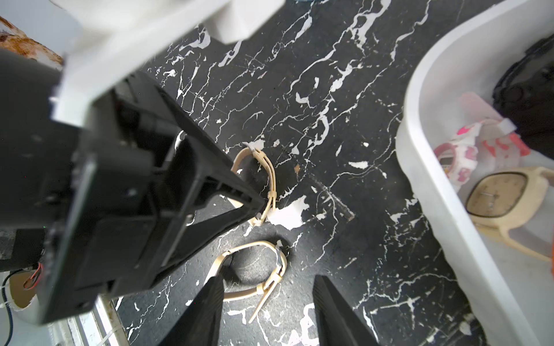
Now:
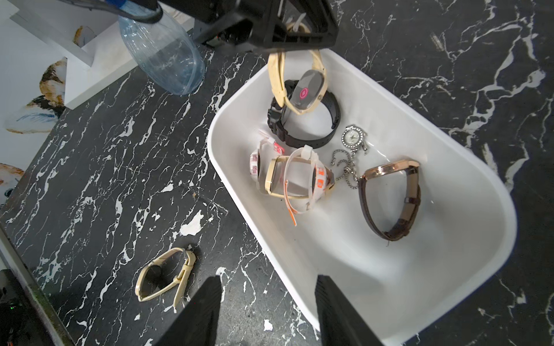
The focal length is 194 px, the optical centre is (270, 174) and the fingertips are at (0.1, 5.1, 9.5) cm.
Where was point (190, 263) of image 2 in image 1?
[282, 273]
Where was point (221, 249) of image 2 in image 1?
[332, 268]
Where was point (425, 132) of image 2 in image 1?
out of view
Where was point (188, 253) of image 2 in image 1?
[281, 257]
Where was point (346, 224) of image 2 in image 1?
out of view
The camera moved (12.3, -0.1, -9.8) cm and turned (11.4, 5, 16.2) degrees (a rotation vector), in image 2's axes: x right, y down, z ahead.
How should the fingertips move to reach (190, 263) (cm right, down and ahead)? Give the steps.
In image 1: (282, 273)
Lens distortion: small
Without the rotation = (282, 273) rotated by (-11.4, -5, -16.2) degrees = (302, 320)
Disparity in x = 302 − 190 = 112 px
Pixels from centre = 302 − 270 = 32 px
Depth = (focal length × move right − pixels from centre × move ahead) / disparity = (194 × 12.3 − 32 × (-9.8)) / 112 = (2386.2 − (-313.6)) / 112 = 2699.8 / 112 = 24.1 cm
Right of the camera ≈ -9.9 cm
Down from the camera ≈ 10.3 cm
From the fingertips = (right, down, depth) − fingertips = (-9.9, 10.3, 24.1) − (0.1, 5.1, 9.5) = (-10.0, 5.2, 14.6) cm
If I closed now, would that point be between the fingertips? no
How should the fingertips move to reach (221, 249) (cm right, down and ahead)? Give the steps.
In image 1: (332, 268)
Lens distortion: small
Without the rotation = (332, 268) rotated by (-11.4, -5, -16.2) degrees = (351, 295)
Disparity in x = 351 − 221 = 130 px
Pixels from centre = 351 − 270 = 81 px
Depth = (focal length × move right − pixels from centre × move ahead) / disparity = (194 × 12.3 − 81 × (-9.8)) / 130 = (2386.2 − (-793.8)) / 130 = 3180 / 130 = 24.5 cm
Right of the camera ≈ -6.1 cm
Down from the camera ≈ 8.8 cm
From the fingertips = (right, down, depth) − fingertips = (-6.1, 8.8, 24.5) − (0.1, 5.1, 9.5) = (-6.2, 3.7, 15.0) cm
If I closed now, would that point be between the fingertips? no
